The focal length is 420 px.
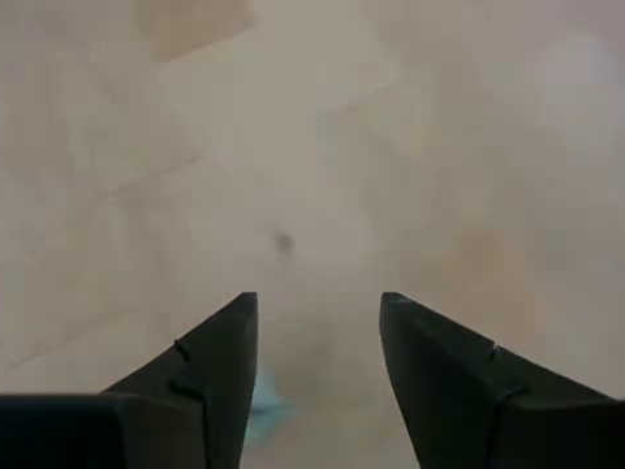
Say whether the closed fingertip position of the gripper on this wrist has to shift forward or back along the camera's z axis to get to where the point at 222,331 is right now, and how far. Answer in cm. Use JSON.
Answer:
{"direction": "back", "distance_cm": 3.1}

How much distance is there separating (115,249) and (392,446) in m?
0.127

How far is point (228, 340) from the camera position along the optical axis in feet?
0.247

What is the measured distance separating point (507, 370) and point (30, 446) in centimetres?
6.4

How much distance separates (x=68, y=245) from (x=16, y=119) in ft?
0.192

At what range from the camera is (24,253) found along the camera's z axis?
5.88 inches

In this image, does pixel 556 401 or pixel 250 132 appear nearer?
pixel 556 401

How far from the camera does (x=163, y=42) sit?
0.180 meters

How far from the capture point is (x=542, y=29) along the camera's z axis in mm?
213

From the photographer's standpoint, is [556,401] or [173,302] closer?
[556,401]

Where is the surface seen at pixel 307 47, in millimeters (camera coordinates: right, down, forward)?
(-3, -84, 190)

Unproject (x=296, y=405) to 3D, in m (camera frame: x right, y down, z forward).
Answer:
(-0.006, 0.063, 0.153)

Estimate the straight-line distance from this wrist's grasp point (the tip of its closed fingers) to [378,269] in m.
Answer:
0.066

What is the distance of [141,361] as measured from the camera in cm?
14.8

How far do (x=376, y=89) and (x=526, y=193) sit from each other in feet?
0.259

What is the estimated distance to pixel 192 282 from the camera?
0.157 metres

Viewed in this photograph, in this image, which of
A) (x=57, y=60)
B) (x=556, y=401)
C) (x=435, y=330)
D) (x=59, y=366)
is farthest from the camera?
(x=57, y=60)

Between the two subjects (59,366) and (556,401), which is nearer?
(556,401)

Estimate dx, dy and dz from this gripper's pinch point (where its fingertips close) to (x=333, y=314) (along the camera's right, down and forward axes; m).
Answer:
(0.007, 0.012, 0.054)

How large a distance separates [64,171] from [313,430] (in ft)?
0.452

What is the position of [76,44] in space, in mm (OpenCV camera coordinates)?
(-102, -82, 172)

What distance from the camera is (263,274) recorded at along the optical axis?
0.163 m

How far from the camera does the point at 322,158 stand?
7.02 inches

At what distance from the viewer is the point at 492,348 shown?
0.250ft

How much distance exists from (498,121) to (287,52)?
3.92 inches

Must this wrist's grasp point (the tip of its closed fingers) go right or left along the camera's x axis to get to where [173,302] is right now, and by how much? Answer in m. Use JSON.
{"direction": "left", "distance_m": 0.053}

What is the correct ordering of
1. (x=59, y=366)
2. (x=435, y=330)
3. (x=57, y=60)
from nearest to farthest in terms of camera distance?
1. (x=435, y=330)
2. (x=59, y=366)
3. (x=57, y=60)
